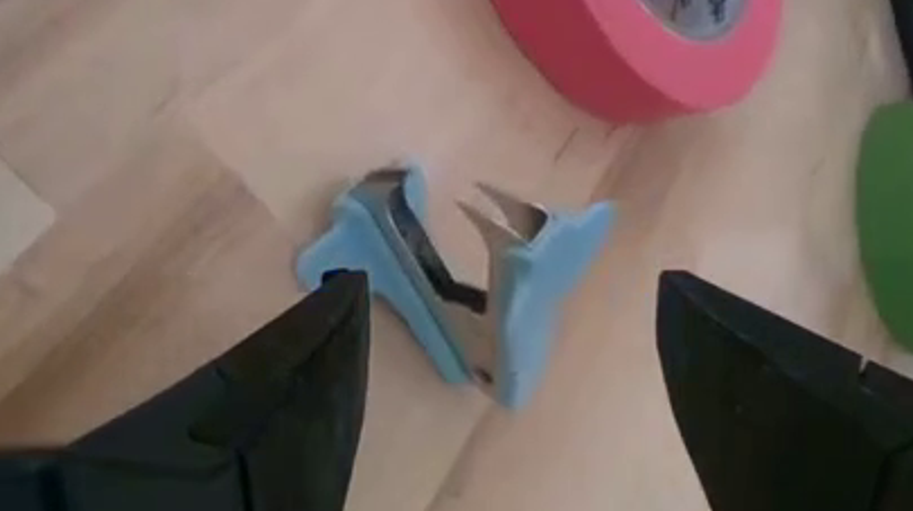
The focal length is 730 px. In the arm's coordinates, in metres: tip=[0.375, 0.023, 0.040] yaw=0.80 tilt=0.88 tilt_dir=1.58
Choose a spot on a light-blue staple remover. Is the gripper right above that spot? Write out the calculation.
Light-blue staple remover: pixel (539, 269)
Where the gripper would land: (489, 310)
Offset right in the picture ≈ 0.007 m
Offset up in the picture ≈ 0.007 m
Picture right, in the arm's axes = (cos(yaw), sin(yaw)) = (cos(0.80), sin(0.80)) = (0.697, 0.717)
Picture up, in the arm's axes = (-sin(yaw), cos(yaw)) = (-0.717, 0.697)
Move = offset right * picture right + offset up * picture up = 0.007 * (0.697, 0.717) + 0.007 * (-0.717, 0.697) = (0.000, 0.010) m
Goal = tip + move = (0.375, 0.023) + (0.000, 0.010) = (0.375, 0.033) m
Distance to move = sqrt(0.000^2 + 0.010^2) = 0.010 m
Lined up (within 0.02 m)? 0.010 < 0.02, so yes
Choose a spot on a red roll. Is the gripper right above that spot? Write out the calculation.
Red roll: pixel (623, 59)
Where the gripper would land: (489, 310)
Offset right in the picture ≈ 0.057 m
Offset up in the picture ≈ 0.061 m
Picture right, in the arm's axes = (cos(yaw), sin(yaw)) = (cos(0.80), sin(0.80)) = (0.697, 0.717)
Picture up, in the arm's axes = (-sin(yaw), cos(yaw)) = (-0.717, 0.697)
Move = offset right * picture right + offset up * picture up = 0.057 * (0.697, 0.717) + 0.061 * (-0.717, 0.697) = (-0.004, 0.083) m
Goal = tip + move = (0.375, 0.023) + (-0.004, 0.083) = (0.371, 0.106) m
Distance to move = sqrt((-0.004)^2 + 0.083^2) = 0.083 m
Lined up (within 0.02 m)? 0.083 >= 0.02, so no
